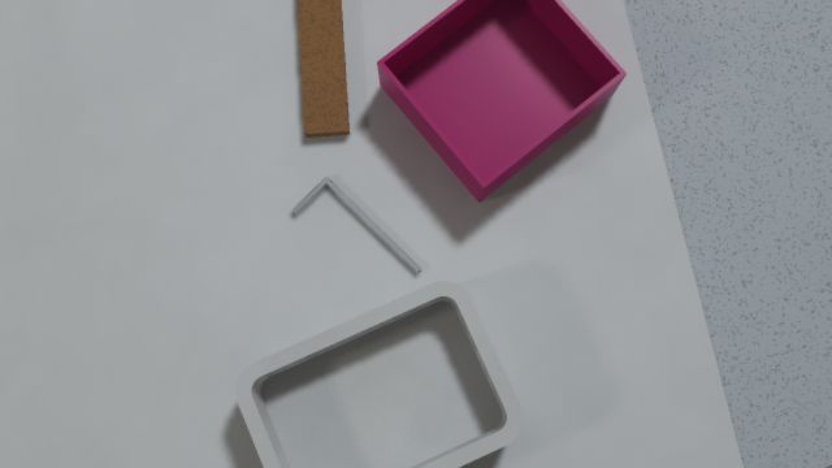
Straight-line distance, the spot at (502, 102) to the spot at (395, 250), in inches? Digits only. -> 3.3
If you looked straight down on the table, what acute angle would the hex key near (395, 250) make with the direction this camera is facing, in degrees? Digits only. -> 43
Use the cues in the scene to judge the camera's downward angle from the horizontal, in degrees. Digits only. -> 80
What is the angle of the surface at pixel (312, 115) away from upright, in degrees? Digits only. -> 90
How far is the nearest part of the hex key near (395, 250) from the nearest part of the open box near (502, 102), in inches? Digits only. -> 1.6
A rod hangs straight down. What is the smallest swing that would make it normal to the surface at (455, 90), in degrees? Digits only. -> 0
